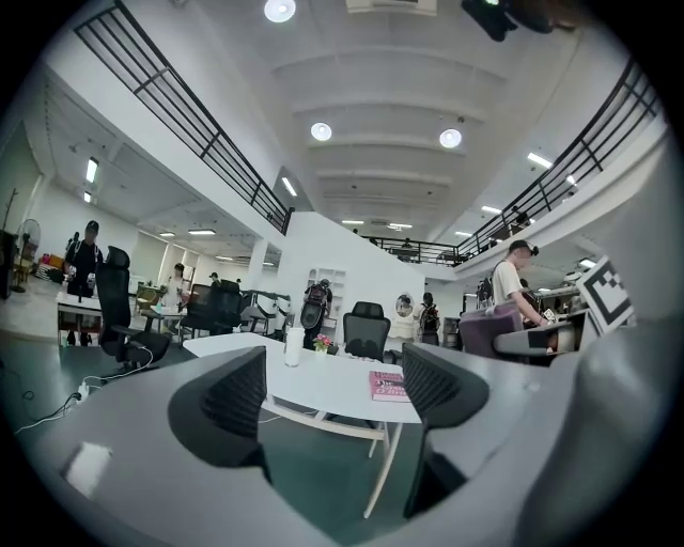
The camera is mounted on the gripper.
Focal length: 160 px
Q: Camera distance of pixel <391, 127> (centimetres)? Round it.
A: 390 centimetres
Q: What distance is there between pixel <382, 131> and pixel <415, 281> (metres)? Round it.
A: 4.74 metres
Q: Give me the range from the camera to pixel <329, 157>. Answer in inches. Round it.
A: 211 inches
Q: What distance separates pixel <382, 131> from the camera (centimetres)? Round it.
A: 411 centimetres
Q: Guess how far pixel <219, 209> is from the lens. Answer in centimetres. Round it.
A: 247 centimetres
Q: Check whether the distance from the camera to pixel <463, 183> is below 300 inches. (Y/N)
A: Y
